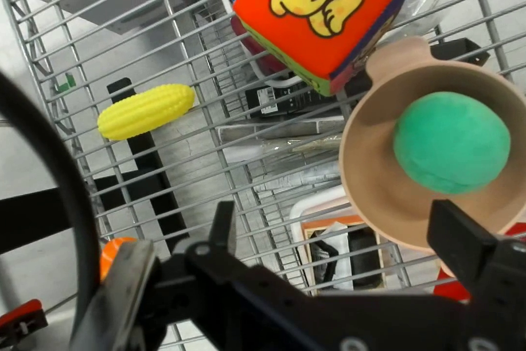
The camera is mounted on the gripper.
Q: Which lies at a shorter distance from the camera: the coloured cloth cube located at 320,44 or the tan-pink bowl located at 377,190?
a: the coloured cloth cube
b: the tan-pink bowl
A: a
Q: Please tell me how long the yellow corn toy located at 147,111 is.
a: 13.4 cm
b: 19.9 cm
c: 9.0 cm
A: c
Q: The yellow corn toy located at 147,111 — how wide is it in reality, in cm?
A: 3.1 cm
